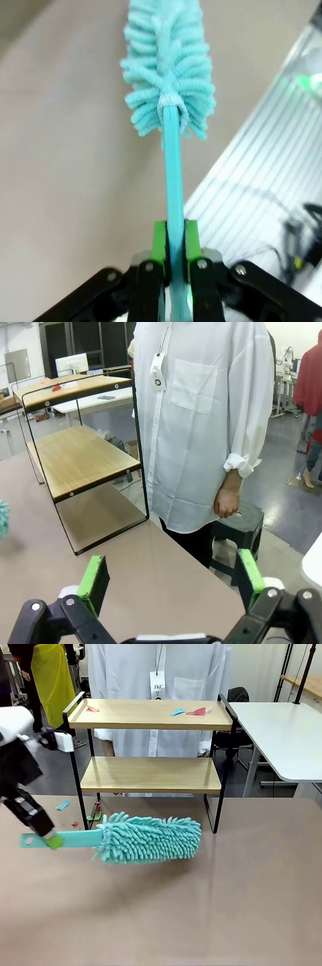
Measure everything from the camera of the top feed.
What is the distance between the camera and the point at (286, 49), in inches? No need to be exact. 17 inches.
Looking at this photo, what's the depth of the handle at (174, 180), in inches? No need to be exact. 5 inches.
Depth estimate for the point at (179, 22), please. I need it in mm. 152 millimetres.
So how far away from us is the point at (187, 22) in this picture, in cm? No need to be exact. 15 centimetres.
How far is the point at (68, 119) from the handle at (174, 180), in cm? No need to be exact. 28 centimetres.
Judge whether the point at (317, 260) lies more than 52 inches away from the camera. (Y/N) N.
